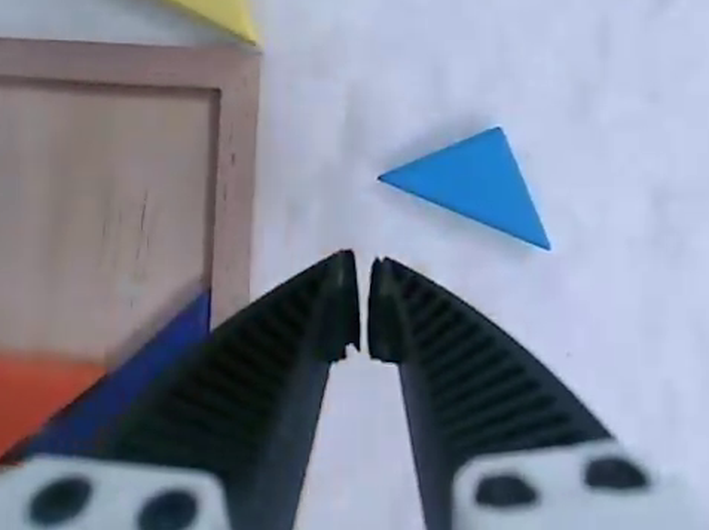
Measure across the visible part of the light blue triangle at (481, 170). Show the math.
True span ≈ 2.5 cm
Opposite edges: (463, 216), (500, 127)
Apparent span = √((500 − 463)² + (216 − 127)²) = 96 px
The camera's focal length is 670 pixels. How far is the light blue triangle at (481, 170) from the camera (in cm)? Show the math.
Distance from the camera = focal length × true span / apparent span = 670 × 2.5 / 96 = 17.4 cm
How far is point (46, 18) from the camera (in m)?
0.180
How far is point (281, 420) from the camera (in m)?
0.089
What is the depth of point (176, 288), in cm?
18.0
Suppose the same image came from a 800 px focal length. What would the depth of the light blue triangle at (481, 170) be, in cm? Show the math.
Distance from the camera = focal length × true span / apparent span = 800 × 2.5 / 96 = 20.8 cm
